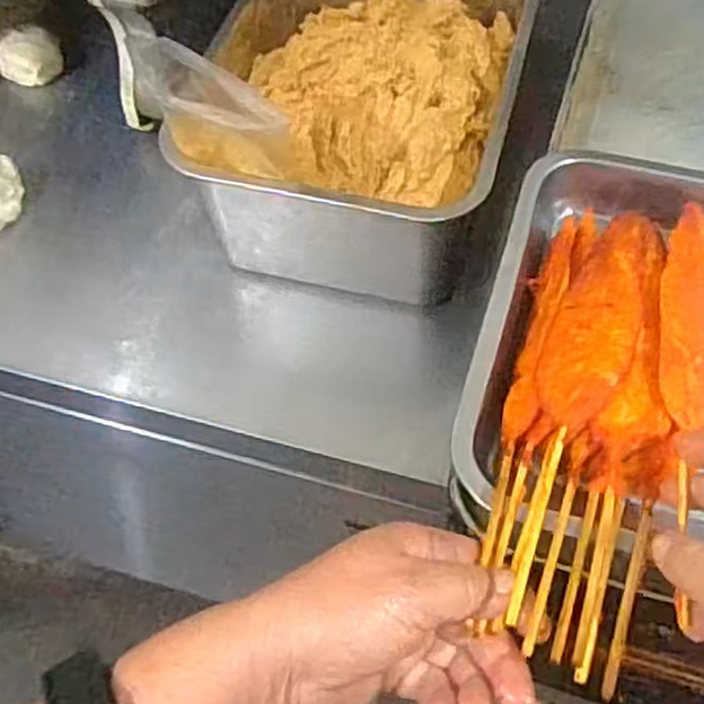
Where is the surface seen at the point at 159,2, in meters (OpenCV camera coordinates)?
(-0.172, -0.315, 0.738)

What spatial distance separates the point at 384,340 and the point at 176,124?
0.828 feet

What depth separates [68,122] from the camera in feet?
2.857

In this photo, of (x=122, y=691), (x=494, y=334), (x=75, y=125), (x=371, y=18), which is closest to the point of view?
(x=122, y=691)

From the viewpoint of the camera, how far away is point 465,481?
0.404 m

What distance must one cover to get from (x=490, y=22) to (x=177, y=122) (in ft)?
1.181

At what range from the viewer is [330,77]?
70.2cm

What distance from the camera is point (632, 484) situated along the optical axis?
396 millimetres

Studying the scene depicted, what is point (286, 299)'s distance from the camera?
2.438 feet

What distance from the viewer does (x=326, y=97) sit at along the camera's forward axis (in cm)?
70.7

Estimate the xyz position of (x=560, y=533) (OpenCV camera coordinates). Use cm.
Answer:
(9.7, 8.4, 37.9)

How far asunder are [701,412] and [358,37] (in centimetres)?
47.7

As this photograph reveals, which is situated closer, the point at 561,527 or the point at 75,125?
the point at 561,527

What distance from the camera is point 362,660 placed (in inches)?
12.75

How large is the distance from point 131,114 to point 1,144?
5.96 inches

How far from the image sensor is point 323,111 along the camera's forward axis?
713 millimetres

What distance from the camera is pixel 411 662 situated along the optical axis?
0.367m

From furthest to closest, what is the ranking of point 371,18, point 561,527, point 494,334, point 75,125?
point 75,125
point 371,18
point 494,334
point 561,527

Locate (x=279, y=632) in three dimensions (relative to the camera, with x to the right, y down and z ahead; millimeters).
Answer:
(-27, 106, 322)

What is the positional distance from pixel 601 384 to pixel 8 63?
31.32 inches

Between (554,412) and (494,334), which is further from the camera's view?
(494,334)

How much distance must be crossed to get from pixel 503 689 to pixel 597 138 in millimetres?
398

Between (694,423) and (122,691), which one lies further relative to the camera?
(694,423)
